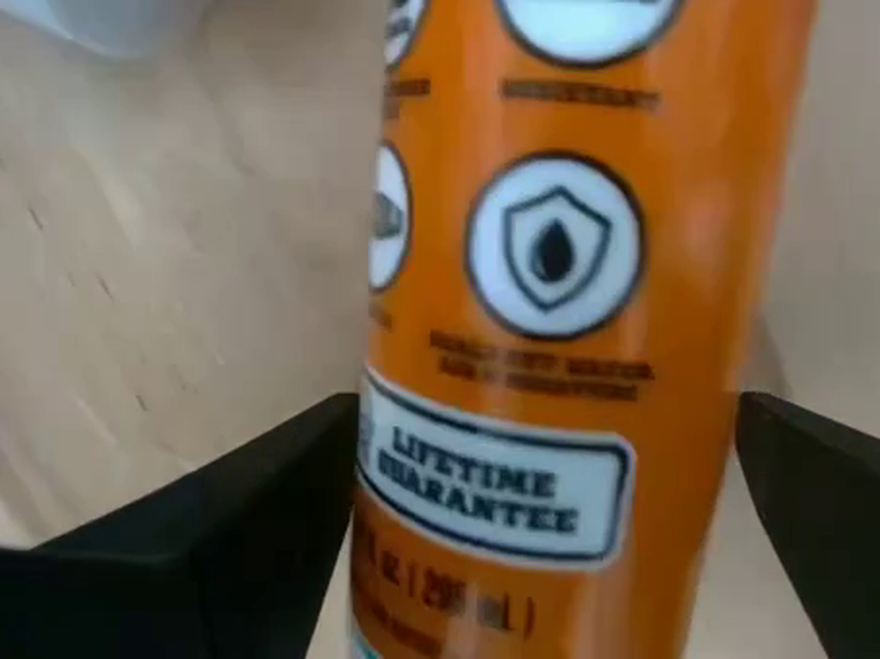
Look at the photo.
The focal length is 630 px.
Question: Hooking the orange Gorilla sealant tube and towing it rightward across the picture would take it which way, away from the centre or toward the centre?
Answer: Away from the centre.

Question: Sweeping your eyes across from the left edge, would the orange Gorilla sealant tube be seen before or after the midpoint?
Answer: After.

